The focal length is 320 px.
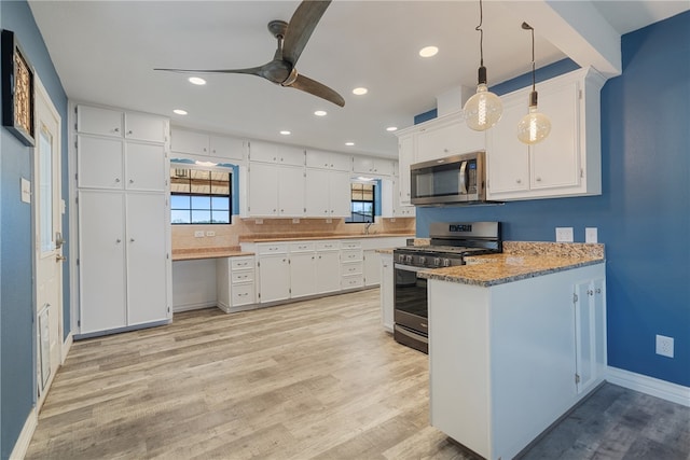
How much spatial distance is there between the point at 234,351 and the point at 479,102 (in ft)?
9.65

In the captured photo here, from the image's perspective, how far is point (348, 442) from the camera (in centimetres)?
180

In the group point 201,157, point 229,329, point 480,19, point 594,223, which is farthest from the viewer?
point 201,157

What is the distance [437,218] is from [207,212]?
3.44 m

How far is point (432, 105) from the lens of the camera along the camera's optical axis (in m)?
3.61

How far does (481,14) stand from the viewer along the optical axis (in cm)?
201

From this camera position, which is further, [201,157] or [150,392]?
[201,157]

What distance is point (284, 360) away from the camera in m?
2.92

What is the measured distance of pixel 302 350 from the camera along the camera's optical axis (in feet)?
10.3

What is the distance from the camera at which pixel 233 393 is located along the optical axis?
2359 millimetres

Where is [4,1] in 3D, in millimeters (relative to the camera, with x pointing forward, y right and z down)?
(1580, -1654, -1111)

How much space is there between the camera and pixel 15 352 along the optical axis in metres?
1.68

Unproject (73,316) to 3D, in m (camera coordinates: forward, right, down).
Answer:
(3.45, -2.88, 0.92)

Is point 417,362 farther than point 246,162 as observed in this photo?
No

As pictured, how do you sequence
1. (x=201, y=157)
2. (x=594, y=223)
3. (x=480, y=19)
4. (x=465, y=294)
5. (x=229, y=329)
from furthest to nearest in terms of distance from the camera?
1. (x=201, y=157)
2. (x=229, y=329)
3. (x=594, y=223)
4. (x=480, y=19)
5. (x=465, y=294)

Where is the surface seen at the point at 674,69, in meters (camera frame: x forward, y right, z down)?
(2.14, 2.17, -1.06)

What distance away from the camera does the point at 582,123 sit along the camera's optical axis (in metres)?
2.30

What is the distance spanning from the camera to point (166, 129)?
13.1 ft

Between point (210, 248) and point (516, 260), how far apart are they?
165 inches

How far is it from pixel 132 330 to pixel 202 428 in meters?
2.45

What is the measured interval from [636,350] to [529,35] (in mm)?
2371

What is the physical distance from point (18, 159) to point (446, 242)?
11.2ft

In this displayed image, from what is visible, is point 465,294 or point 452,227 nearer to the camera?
point 465,294
